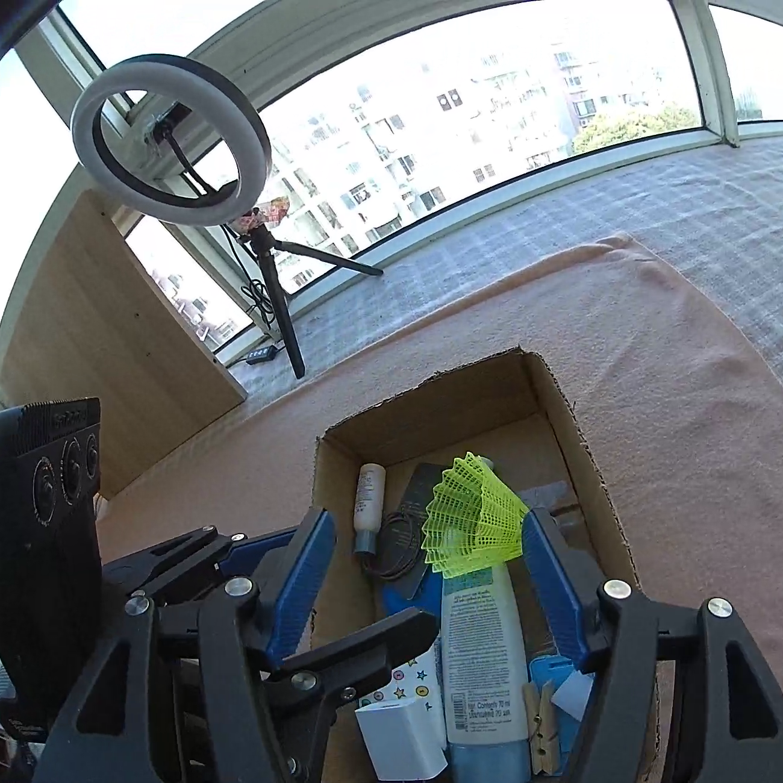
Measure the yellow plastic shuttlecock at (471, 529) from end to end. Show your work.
Actual size: about 5.3 cm
Edge pixels: (434, 490), (503, 562)
Size in pixels = sqrt((503 - 434)^2 + (562 - 490)^2) = 100 px
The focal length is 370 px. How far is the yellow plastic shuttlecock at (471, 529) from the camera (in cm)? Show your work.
Distance = focal length * actual size / size in pixels = 370 * 5.3 / 100 = 19.6 cm
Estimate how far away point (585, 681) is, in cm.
13.3
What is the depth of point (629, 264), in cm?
30.6
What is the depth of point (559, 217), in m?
0.409
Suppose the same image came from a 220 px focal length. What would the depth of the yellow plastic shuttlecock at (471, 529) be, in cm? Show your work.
Distance = focal length * actual size / size in pixels = 220 * 5.3 / 100 = 11.7 cm
